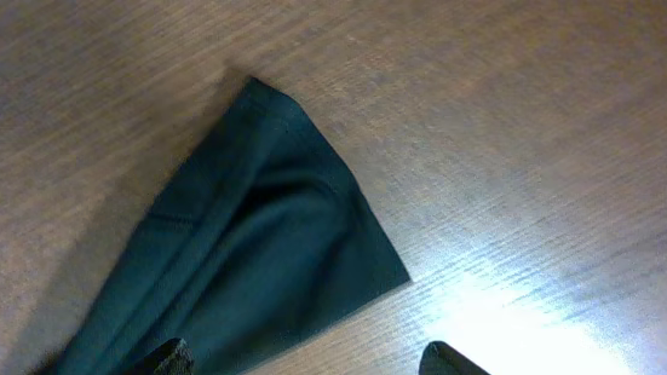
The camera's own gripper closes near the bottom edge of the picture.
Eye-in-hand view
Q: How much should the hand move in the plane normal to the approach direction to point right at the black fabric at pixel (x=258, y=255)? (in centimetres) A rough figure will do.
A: left 2 cm / down 2 cm
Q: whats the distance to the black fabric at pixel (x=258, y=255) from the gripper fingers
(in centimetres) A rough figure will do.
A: about 9 cm
